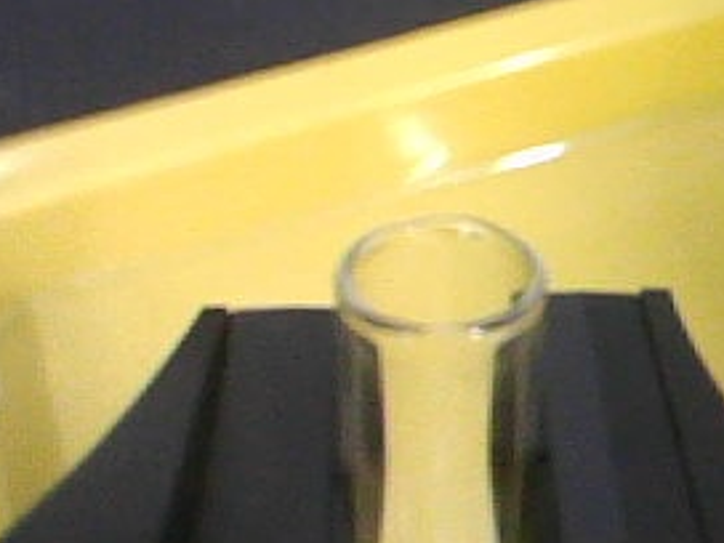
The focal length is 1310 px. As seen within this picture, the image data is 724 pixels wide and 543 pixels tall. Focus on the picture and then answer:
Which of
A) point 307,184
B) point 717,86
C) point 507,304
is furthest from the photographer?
point 717,86

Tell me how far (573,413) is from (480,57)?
0.20m

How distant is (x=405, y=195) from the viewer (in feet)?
1.00

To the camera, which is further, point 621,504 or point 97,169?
point 97,169

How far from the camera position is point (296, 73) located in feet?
0.91

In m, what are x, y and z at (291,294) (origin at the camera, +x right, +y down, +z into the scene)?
(-0.015, 0.005, 0.290)

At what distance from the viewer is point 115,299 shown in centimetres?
29.3

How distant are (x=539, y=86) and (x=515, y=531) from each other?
20.7 centimetres

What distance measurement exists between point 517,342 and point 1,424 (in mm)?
198

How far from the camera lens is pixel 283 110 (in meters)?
0.28

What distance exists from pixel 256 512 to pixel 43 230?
0.20 m

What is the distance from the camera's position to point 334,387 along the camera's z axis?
0.324ft

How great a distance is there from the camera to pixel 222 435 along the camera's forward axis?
3.67 inches

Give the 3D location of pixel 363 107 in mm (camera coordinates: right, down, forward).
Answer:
(0, -35, 280)

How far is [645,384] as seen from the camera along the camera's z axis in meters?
0.10

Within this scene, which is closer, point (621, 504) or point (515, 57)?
point (621, 504)

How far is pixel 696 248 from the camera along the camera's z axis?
0.30 metres
